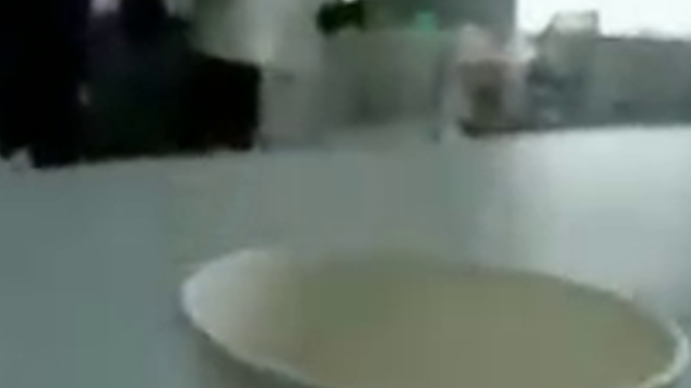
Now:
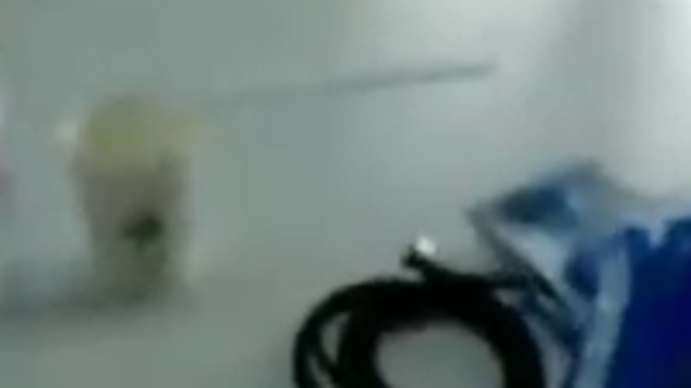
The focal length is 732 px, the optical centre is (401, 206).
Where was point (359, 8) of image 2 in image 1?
[584, 218]
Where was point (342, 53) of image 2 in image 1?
[594, 278]
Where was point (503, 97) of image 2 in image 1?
out of view
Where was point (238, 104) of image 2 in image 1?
hidden
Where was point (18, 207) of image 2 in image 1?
out of view
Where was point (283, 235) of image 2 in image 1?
out of view
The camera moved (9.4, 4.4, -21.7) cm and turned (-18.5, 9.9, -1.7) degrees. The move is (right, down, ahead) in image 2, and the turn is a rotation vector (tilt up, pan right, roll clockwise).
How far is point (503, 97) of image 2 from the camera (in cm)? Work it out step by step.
Match in image 1: out of view, so can't triangulate
Depth by eye: about 58.7 cm
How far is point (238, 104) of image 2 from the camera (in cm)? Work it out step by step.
Match in image 1: hidden, so can't triangulate
Depth by eye: about 53.0 cm
